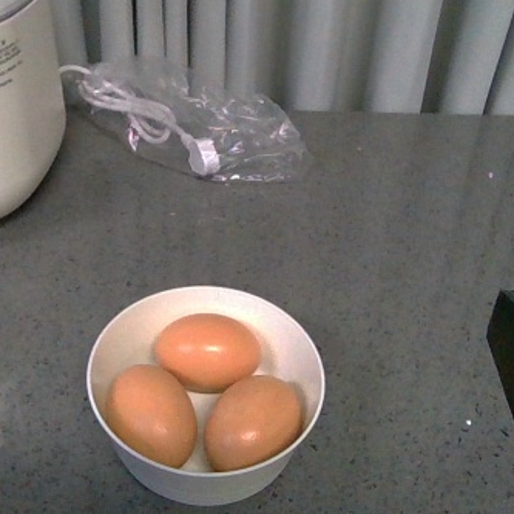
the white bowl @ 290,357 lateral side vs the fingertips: Right.
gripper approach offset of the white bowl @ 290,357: 0.16 metres.
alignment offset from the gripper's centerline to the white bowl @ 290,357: Right by 0.05 metres, down by 0.18 metres.
